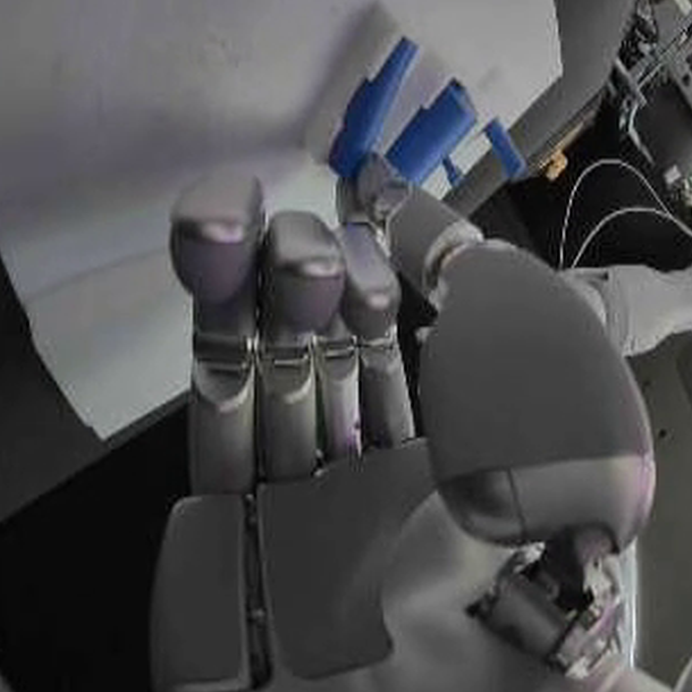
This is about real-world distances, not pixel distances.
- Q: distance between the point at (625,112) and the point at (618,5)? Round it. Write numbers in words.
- forty-nine inches
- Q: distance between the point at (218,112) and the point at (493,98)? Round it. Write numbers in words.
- eight inches
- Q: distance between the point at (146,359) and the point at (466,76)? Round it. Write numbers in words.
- ten inches
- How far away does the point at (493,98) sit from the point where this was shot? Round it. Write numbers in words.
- seven inches
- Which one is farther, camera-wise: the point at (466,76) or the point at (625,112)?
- the point at (625,112)
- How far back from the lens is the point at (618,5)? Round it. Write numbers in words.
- five inches
